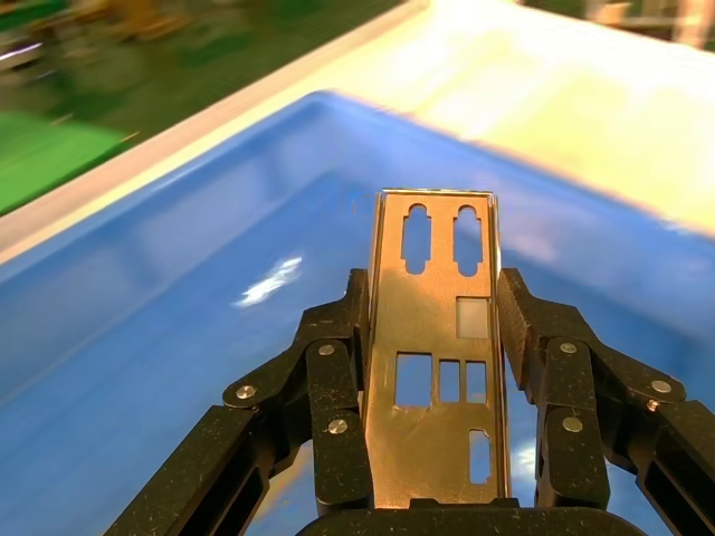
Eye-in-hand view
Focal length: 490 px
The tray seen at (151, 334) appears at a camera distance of 323 millimeters.
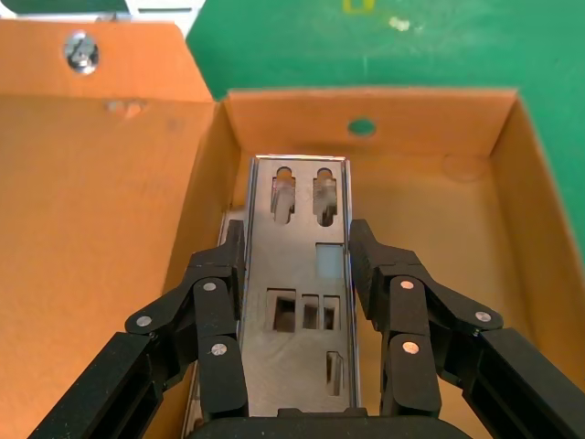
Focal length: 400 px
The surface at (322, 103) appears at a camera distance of 251 millimeters.
